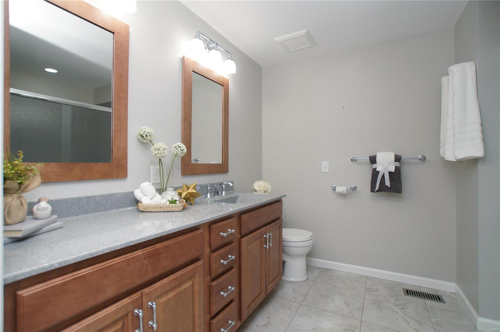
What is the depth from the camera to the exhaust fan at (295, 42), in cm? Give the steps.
Edge pixels: (274, 39), (316, 44)
Real size parallel to the image plane ≈ 43.2 cm
Apparent size = √((316 − 274)² + (44 − 39)²) = 42 px
Focal length ≈ 220 px
Depth = focal length × real size ÷ apparent size = 220 × 43.2 ÷ 42 = 226.3 cm
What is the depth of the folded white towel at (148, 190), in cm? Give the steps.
Edge pixels: (142, 182), (154, 197)
Real size parallel to the image plane ≈ 11.4 cm
Apparent size = √((154 − 142)² + (197 − 182)²) = 19 px
Depth = focal length × real size ÷ apparent size = 220 × 11.4 ÷ 19 = 132.0 cm
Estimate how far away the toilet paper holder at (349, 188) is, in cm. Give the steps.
Edge pixels: (331, 187), (356, 188)
Real size parallel to the image plane ≈ 27.6 cm
Apparent size = √((356 − 331)² + (188 − 187)²) = 25 px
Depth = focal length × real size ÷ apparent size = 220 × 27.6 ÷ 25 = 242.9 cm
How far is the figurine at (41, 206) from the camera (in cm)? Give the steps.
Edge pixels: (41, 197), (41, 219)
Real size parallel to the image plane ≈ 9.4 cm
Apparent size = 219 − 197 = 22 px
Depth = focal length × real size ÷ apparent size = 220 × 9.4 ÷ 22 = 94.0 cm
